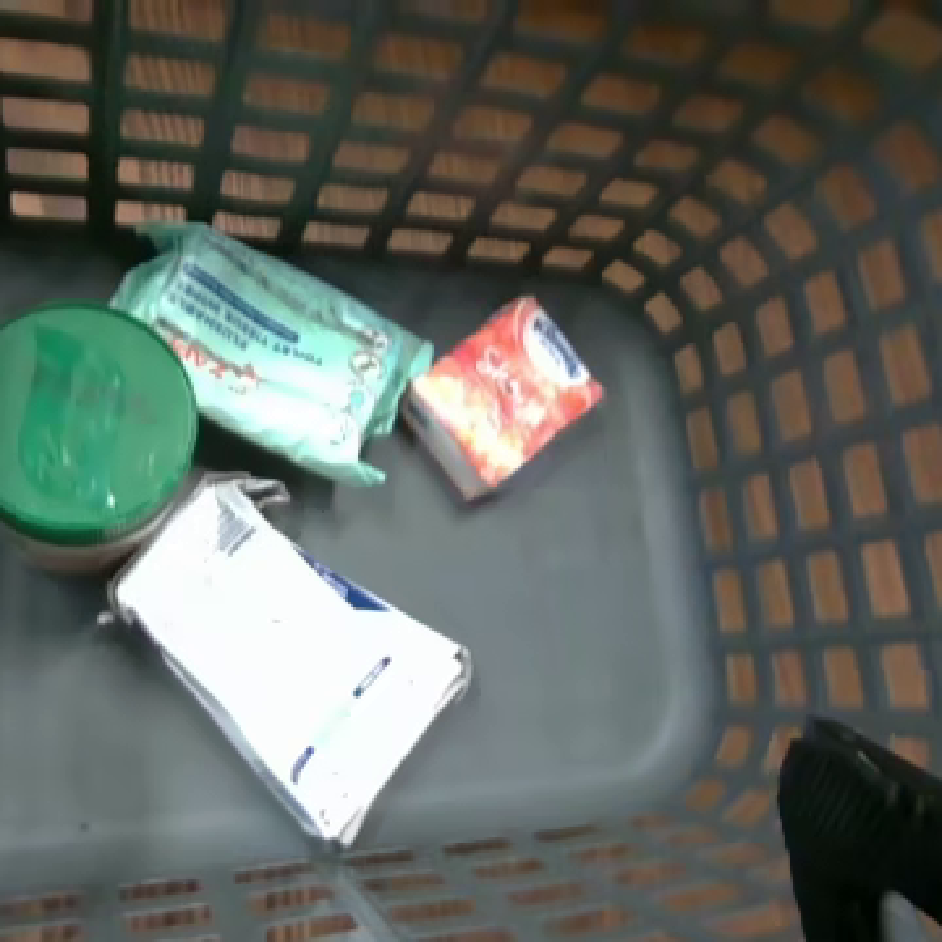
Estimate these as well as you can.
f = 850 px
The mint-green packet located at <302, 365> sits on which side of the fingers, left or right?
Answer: Left!
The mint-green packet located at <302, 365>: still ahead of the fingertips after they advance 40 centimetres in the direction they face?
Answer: No
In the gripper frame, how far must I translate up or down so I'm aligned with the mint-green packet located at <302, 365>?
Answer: 3.2 centimetres down
